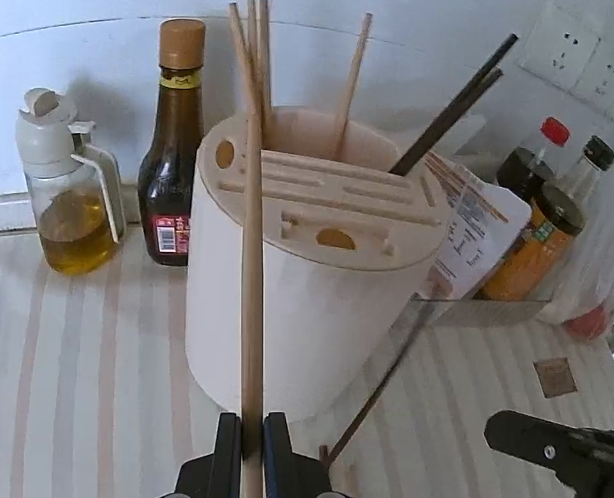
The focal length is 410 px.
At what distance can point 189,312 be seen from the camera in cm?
27.5

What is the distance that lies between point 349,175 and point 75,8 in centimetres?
25.6

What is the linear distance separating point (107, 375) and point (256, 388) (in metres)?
0.251

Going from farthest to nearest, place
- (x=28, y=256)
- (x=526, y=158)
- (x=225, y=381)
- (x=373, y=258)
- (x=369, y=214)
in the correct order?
(x=526, y=158)
(x=28, y=256)
(x=225, y=381)
(x=369, y=214)
(x=373, y=258)

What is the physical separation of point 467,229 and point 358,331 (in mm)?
177

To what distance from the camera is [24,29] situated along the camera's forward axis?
23.9 centimetres

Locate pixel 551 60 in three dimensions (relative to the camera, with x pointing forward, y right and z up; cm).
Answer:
(35.2, 27.1, 21.7)

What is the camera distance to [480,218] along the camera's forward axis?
319mm

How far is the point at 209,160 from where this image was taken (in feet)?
0.659

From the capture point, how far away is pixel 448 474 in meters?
0.315

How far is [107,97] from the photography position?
1.036 ft

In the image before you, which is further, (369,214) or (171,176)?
(171,176)

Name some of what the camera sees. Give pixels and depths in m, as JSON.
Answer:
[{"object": "cream utensil holder", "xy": [298, 318], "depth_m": 0.202}, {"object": "striped mat", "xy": [13, 397], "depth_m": 0.263}, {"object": "dark sauce bottle", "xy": [172, 166], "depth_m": 0.311}, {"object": "oil jug", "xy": [73, 212], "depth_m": 0.313}, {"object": "light wooden chopstick", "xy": [253, 265], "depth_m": 0.132}]

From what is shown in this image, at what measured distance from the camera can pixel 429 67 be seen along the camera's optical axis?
0.357m

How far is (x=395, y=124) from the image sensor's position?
403mm

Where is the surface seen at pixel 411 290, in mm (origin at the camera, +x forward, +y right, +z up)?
(213, 57, -21)

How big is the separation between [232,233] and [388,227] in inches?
3.04

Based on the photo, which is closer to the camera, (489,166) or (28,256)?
(28,256)
